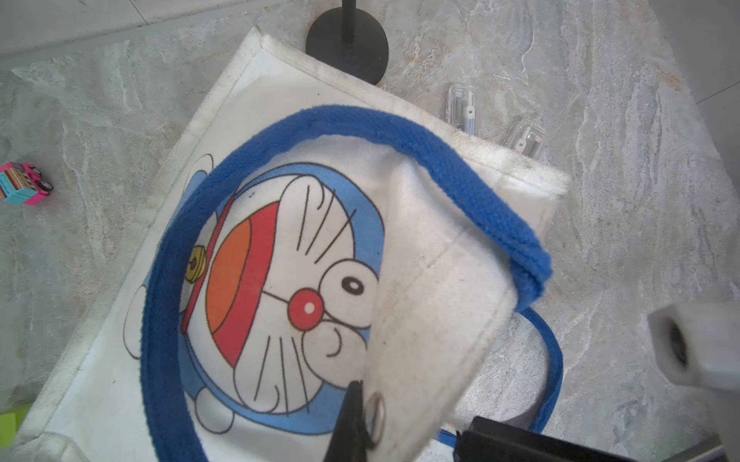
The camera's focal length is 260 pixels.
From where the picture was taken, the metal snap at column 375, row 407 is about 7.9 cm away.
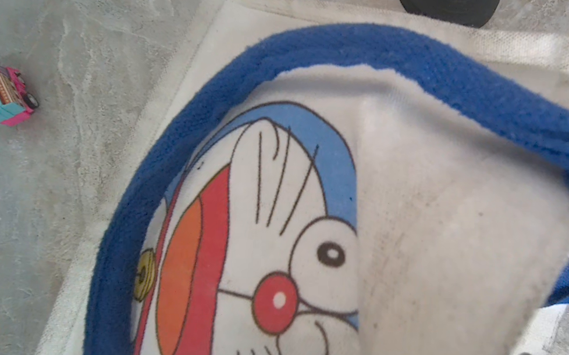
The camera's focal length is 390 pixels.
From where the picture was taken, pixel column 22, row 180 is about 38.0 cm away.
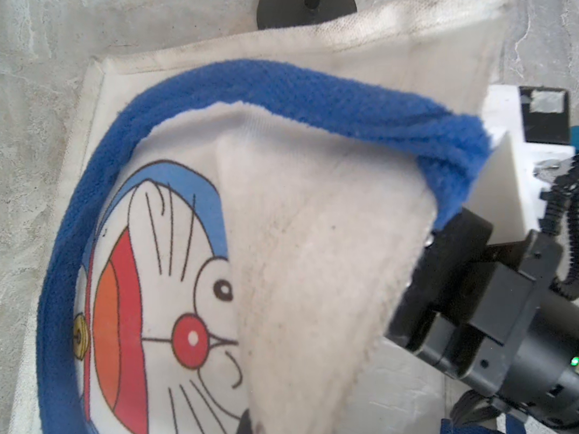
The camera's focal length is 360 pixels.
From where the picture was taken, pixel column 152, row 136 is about 14.8 cm away.
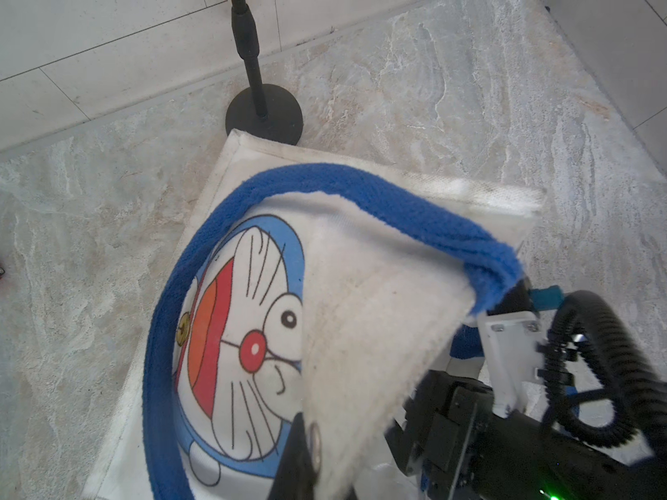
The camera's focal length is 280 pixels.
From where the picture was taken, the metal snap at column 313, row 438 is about 7.6 cm away.
